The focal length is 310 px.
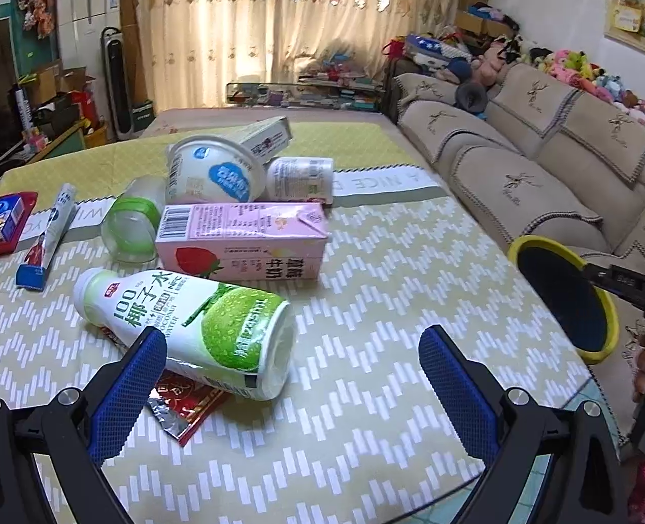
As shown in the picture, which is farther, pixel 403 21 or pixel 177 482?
pixel 403 21

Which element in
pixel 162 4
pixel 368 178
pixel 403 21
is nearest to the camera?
pixel 368 178

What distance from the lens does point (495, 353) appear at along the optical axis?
0.700 ft

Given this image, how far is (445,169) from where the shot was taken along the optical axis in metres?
1.480

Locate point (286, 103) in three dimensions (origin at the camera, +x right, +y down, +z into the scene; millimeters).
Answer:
(-255, -1233, 2200)

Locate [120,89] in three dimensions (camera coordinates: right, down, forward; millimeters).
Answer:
(-1432, -1247, 1646)

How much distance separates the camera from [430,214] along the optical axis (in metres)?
0.337

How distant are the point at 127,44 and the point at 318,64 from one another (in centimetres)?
165.1

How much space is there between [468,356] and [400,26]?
2.919 metres

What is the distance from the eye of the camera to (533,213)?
939 mm

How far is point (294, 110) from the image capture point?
7.027 feet

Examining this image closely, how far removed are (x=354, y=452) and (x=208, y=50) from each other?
9.326 feet

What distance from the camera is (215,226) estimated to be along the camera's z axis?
20.1 centimetres

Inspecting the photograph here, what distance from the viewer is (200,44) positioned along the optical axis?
6.550 ft

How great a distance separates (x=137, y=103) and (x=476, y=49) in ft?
9.286

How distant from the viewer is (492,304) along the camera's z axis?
250mm

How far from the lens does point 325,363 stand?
196mm

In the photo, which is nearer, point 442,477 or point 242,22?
point 442,477

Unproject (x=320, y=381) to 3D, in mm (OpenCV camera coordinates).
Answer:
(0, 75, 186)

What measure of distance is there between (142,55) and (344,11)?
1.779 m

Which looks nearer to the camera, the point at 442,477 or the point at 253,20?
the point at 442,477

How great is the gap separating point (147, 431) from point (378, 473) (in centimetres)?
13.4

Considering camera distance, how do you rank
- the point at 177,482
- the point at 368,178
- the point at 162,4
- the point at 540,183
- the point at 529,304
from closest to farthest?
the point at 177,482 < the point at 529,304 < the point at 368,178 < the point at 540,183 < the point at 162,4
